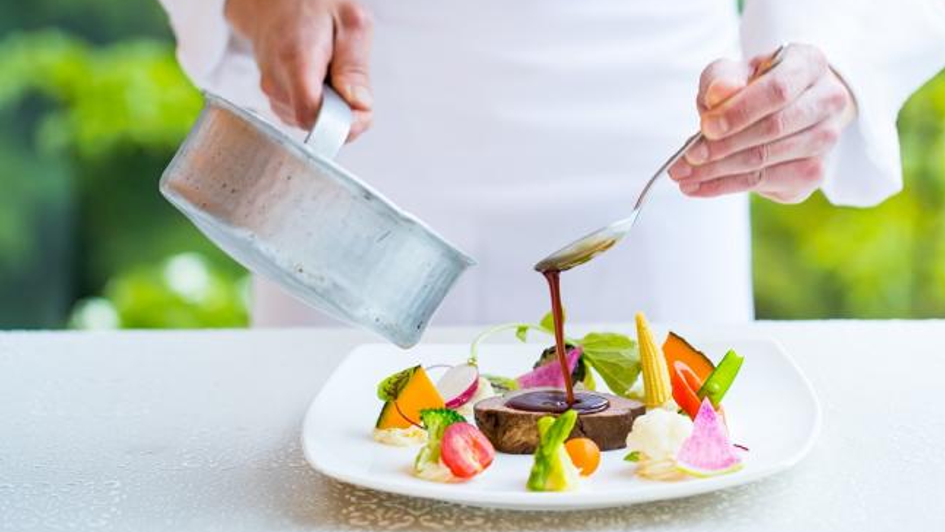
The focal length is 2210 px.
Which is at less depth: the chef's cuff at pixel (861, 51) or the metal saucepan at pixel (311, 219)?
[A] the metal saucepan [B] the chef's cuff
A
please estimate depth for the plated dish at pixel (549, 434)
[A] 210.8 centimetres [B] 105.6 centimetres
B
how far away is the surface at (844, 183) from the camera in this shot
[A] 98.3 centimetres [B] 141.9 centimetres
B
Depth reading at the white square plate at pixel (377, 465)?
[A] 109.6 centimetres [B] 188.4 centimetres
A
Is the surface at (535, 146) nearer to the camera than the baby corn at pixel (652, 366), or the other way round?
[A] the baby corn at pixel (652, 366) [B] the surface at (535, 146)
A
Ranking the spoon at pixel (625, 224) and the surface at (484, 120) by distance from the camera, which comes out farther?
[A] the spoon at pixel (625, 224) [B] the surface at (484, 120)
B
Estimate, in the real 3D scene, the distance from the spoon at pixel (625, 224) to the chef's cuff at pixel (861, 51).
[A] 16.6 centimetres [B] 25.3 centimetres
B
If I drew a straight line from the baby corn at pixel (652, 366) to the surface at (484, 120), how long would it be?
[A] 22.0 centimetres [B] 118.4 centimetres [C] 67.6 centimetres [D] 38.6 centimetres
D
